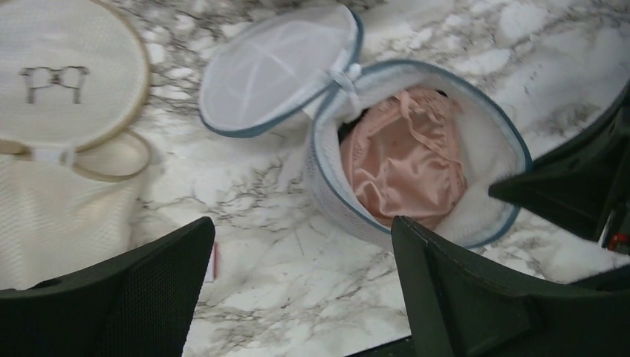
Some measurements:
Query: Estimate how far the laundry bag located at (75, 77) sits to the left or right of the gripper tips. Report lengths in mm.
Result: 221 mm left
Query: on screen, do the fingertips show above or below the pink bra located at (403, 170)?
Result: below
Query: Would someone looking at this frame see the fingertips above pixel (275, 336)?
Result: yes
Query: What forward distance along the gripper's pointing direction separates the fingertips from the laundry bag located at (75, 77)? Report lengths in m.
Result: 0.190 m
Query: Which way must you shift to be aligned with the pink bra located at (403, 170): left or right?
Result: right
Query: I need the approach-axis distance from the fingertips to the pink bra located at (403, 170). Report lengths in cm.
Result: 9.6 cm
